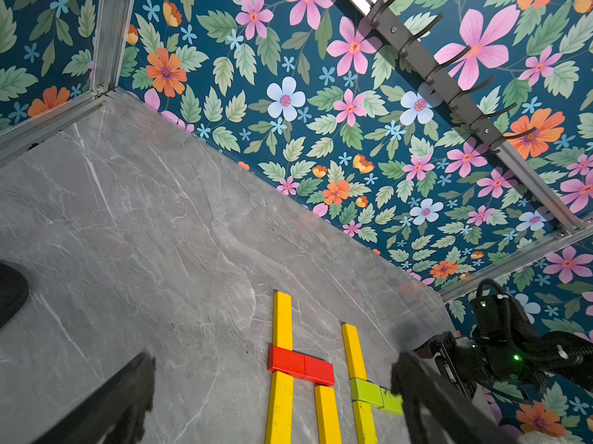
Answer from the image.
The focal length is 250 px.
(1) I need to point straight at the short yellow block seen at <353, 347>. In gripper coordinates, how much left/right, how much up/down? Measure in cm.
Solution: Right by 13 centimetres / down by 32 centimetres.
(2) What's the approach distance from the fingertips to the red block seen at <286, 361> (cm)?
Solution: 18 centimetres.
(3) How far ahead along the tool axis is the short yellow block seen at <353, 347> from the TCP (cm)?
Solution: 25 centimetres.
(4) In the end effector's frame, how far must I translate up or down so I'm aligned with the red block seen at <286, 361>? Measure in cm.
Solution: Down by 25 centimetres.
